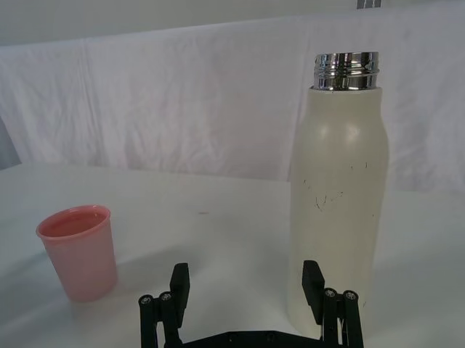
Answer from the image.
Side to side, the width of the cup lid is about 0.9 inches.
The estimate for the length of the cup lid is 1.6 inches.
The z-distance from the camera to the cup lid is 7.3 inches.
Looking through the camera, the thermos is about 7.8 inches away.
